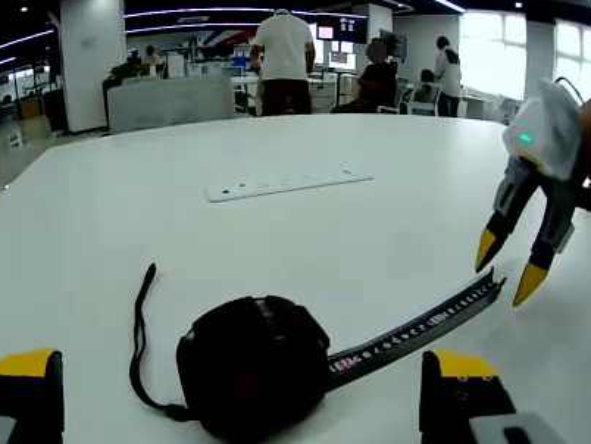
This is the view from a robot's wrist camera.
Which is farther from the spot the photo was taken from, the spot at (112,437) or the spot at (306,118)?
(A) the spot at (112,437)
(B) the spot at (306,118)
B
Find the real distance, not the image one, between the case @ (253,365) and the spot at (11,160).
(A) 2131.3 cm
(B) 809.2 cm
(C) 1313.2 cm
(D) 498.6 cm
D
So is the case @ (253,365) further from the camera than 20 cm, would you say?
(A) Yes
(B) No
B
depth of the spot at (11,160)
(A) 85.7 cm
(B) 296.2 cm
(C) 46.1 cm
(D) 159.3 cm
B
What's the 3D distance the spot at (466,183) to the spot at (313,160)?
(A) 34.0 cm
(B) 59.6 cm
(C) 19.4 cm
A
